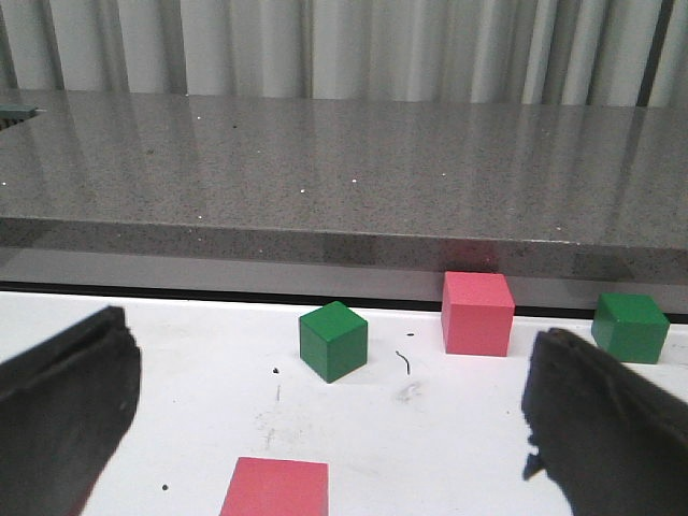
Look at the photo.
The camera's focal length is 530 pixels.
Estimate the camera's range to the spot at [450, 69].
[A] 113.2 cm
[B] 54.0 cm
A
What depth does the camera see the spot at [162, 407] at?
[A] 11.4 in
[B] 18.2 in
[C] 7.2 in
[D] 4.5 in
B
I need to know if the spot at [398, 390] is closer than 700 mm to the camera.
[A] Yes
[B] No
A
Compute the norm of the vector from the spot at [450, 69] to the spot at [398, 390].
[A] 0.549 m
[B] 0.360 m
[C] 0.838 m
C
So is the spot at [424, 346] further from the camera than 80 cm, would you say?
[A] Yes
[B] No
B
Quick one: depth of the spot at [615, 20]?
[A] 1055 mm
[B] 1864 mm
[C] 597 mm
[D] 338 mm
A
